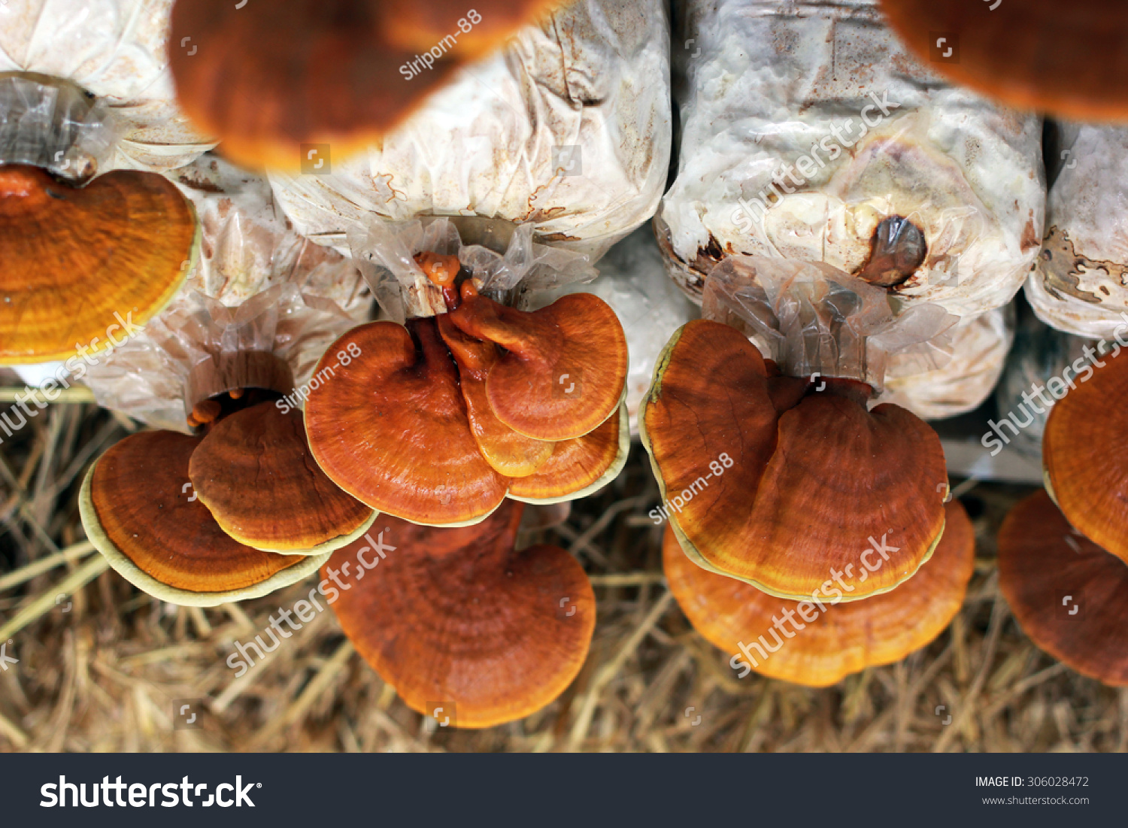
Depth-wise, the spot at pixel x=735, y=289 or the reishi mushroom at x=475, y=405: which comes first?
the reishi mushroom at x=475, y=405

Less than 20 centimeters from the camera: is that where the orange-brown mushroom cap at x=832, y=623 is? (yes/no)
no

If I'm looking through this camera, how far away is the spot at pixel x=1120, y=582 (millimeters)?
432 millimeters

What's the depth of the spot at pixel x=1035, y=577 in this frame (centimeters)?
44.9 centimeters

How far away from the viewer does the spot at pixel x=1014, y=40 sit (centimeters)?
21.6 centimeters

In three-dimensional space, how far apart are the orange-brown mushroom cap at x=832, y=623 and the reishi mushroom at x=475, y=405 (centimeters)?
21.6 centimeters

